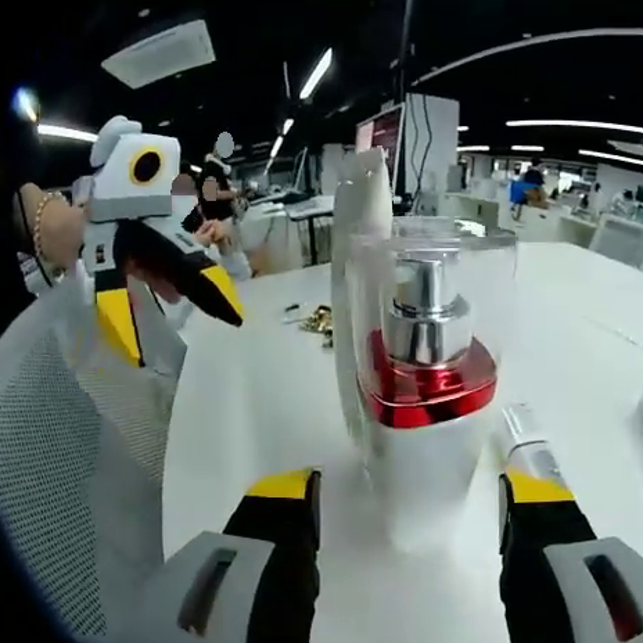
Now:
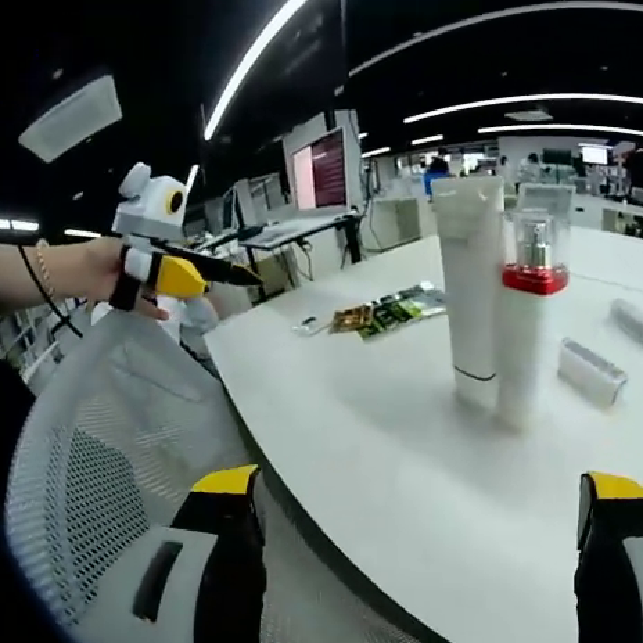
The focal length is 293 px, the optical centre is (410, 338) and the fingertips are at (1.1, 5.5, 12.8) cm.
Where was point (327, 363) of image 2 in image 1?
[272, 363]
